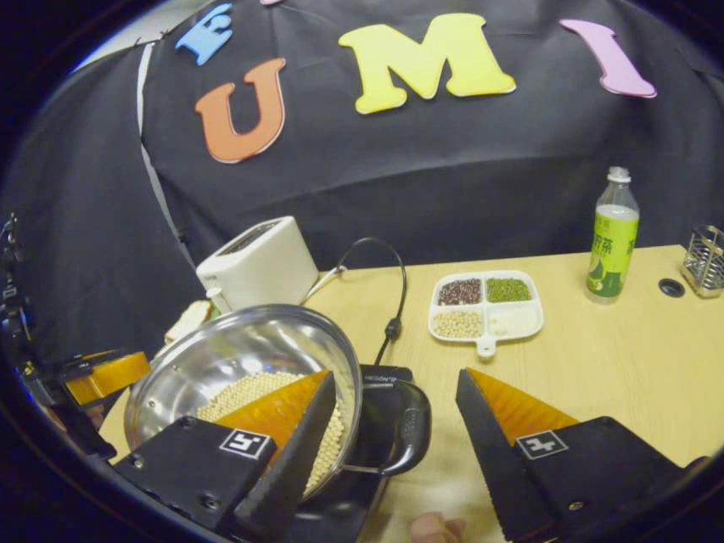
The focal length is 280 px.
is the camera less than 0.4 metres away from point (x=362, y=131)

no

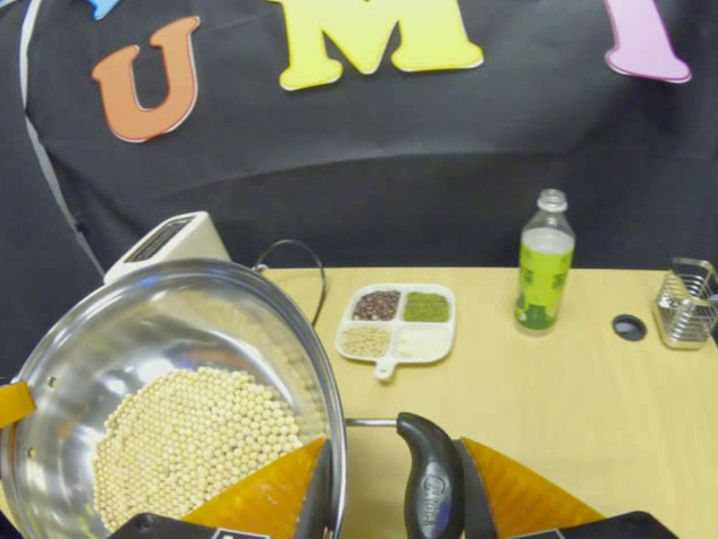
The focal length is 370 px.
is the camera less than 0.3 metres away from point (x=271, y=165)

no

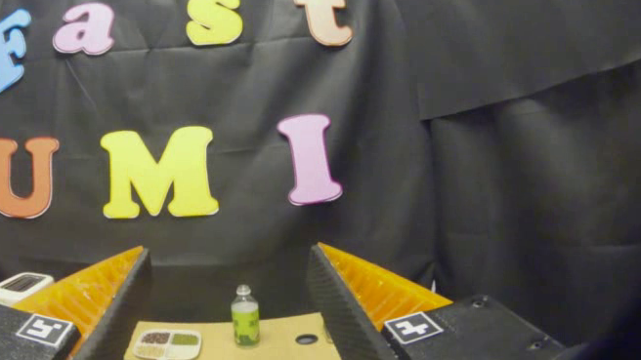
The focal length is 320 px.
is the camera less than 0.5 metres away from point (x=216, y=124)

no

